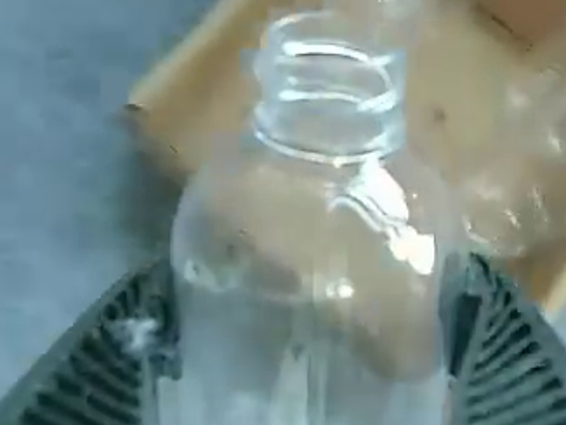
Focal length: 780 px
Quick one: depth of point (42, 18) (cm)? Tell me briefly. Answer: Looking through the camera, point (42, 18) is about 30.6cm away.
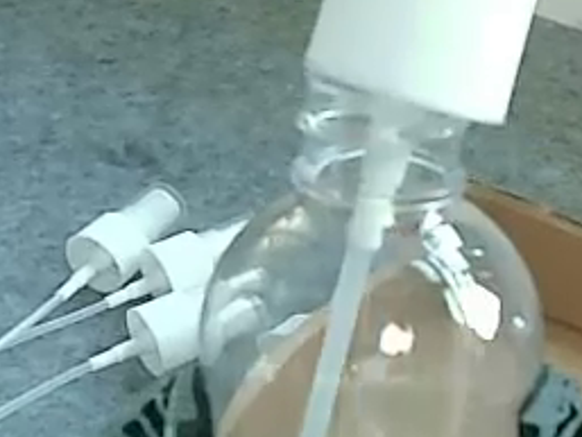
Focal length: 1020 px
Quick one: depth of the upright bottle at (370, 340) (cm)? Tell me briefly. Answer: Looking through the camera, the upright bottle at (370, 340) is about 10.7cm away.
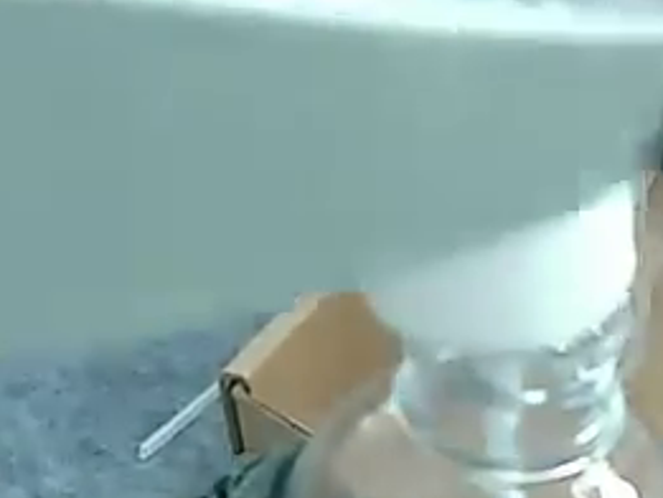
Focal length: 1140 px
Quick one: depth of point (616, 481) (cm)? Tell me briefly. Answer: Looking through the camera, point (616, 481) is about 9.9cm away.
